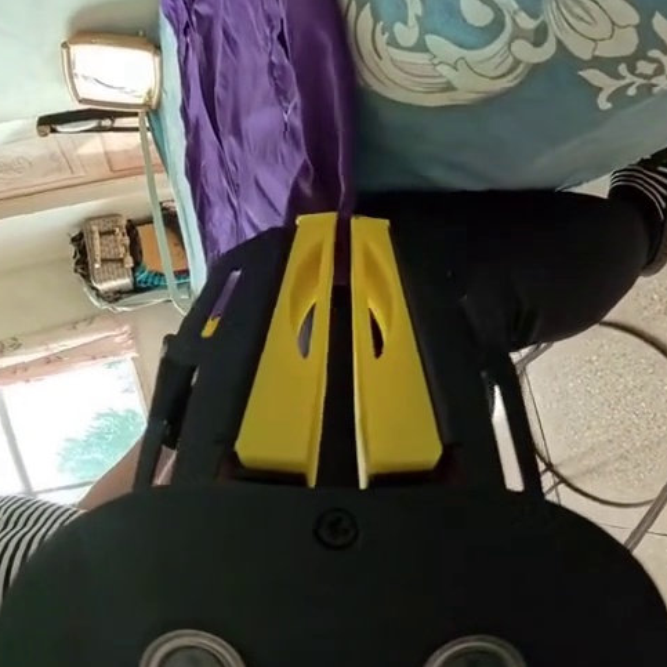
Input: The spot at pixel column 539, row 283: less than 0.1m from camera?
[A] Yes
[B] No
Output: [B] No
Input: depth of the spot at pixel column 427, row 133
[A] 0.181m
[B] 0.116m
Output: [A] 0.181m
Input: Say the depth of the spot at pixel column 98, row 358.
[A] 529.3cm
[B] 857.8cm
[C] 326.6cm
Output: [C] 326.6cm
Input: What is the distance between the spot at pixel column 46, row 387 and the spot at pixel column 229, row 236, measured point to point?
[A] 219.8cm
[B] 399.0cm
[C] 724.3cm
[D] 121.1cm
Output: [B] 399.0cm
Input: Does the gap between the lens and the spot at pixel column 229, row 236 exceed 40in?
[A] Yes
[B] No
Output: [B] No
